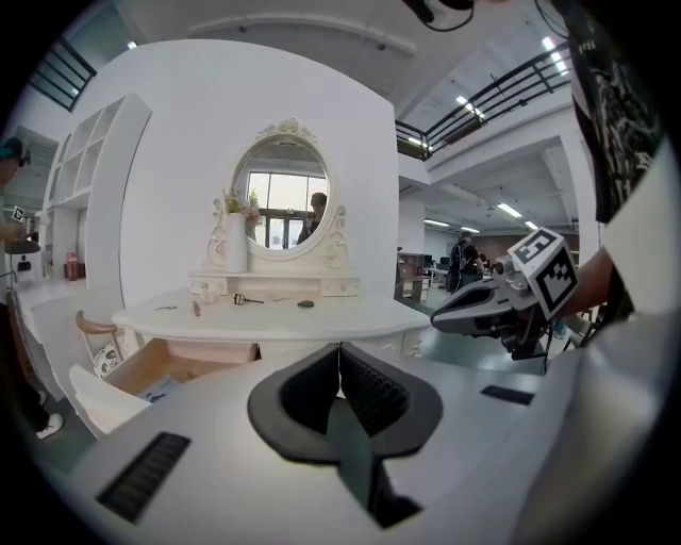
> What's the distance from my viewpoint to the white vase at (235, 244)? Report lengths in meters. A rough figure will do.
0.57 meters
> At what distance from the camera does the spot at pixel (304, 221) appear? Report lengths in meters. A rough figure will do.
0.74 meters
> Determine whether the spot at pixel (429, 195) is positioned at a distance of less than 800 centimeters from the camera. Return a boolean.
true
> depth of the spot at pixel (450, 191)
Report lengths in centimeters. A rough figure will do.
292 centimeters
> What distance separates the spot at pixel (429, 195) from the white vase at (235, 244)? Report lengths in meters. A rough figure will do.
4.19 meters
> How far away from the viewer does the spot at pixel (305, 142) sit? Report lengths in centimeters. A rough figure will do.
66 centimeters
